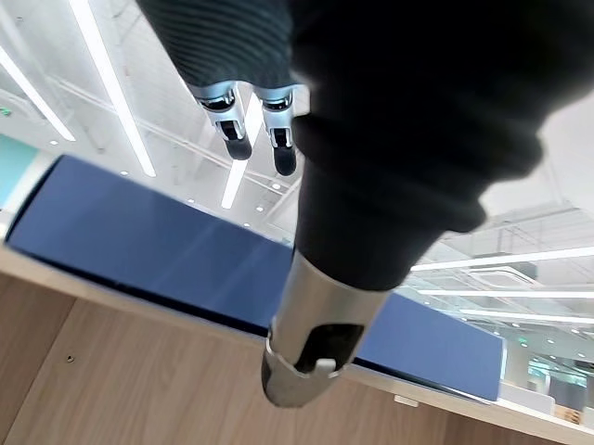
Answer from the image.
Tell me the distance between the camera and point x=408, y=182. (in centimetres)

I'd estimate 5.7 cm.

From the camera, how far is point x=29, y=252? (in centimetres)

The depth is 9.9 cm.

how about point x=315, y=115, is it farther than 10 cm from the camera
Yes or no?

No

Which one's further back, point x=290, y=20 or point x=179, y=387?

Point x=179, y=387 is the more distant one.

Need the closer of point x=307, y=143 and point x=254, y=380 to the camera.

Pretty sure it's point x=307, y=143.

I want to know how far point x=290, y=20 is from point x=179, y=387. (in centimetres)

It comes to 46.0 cm.

